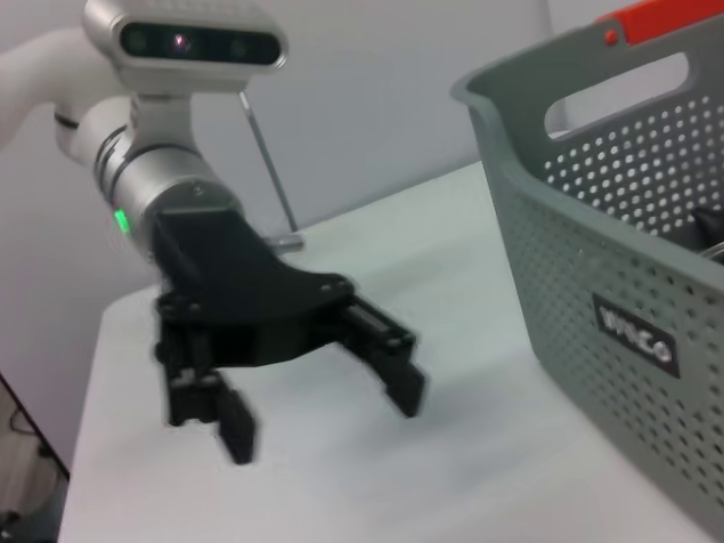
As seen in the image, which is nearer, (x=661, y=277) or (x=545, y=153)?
(x=661, y=277)

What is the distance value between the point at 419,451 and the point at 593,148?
0.23 meters

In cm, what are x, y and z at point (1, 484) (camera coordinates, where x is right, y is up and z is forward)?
(-93.1, -55.0, 180.6)

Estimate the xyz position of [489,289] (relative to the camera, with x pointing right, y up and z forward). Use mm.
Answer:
(104, -14, 559)

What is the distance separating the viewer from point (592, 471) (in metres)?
0.37

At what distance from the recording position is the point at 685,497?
31.4cm

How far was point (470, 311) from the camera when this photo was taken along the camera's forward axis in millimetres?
537

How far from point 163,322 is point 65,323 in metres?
0.55

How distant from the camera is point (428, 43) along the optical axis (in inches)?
30.41

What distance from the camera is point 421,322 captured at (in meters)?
0.55

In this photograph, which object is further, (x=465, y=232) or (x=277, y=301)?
(x=465, y=232)

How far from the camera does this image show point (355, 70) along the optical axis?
2.510ft

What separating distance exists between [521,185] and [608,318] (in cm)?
7.5

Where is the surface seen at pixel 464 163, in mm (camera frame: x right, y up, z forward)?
(125, 131, 838)

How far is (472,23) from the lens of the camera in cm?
77.5

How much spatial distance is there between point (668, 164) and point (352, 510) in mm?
312

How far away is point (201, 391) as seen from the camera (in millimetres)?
289

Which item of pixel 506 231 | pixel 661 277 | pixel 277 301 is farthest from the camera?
pixel 506 231

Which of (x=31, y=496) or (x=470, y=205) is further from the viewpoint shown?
(x=31, y=496)

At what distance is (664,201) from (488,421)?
0.20 m

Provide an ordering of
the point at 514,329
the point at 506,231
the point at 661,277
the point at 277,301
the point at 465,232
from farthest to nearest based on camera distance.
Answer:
the point at 465,232 > the point at 514,329 > the point at 506,231 > the point at 277,301 > the point at 661,277

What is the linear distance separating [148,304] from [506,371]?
1.412 ft

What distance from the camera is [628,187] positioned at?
1.550ft
